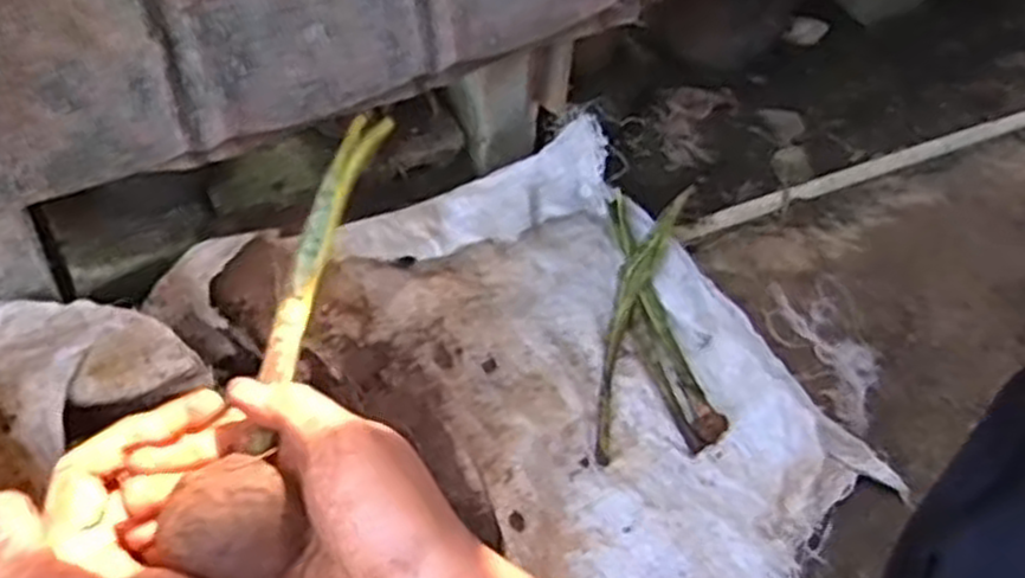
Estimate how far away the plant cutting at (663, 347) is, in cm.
93.8
